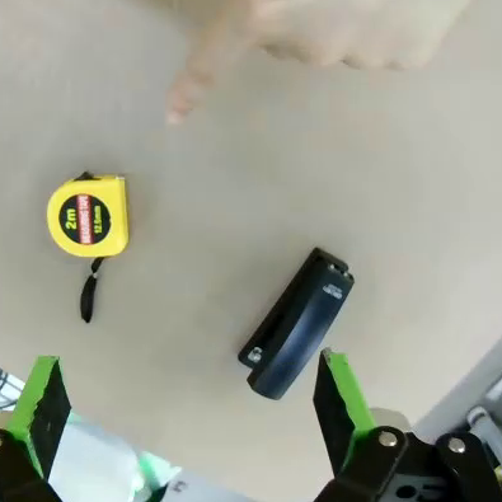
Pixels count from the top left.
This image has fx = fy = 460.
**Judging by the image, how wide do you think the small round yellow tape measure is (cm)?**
Maybe 6.0 cm.

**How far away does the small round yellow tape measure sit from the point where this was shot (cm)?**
32.6 cm.

